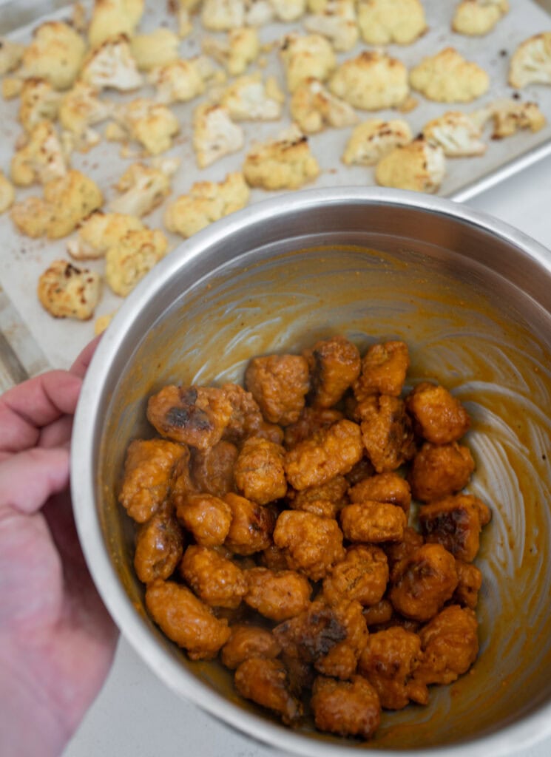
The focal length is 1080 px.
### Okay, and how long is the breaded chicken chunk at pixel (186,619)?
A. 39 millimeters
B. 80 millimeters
A

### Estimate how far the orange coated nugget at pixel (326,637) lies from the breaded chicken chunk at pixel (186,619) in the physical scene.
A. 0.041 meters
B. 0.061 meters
B

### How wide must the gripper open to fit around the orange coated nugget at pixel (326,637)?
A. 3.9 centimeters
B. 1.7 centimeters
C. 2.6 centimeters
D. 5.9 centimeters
A

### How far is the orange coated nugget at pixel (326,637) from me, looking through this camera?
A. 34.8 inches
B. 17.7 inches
B

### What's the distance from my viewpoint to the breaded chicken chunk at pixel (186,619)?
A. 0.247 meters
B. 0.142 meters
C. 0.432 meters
C

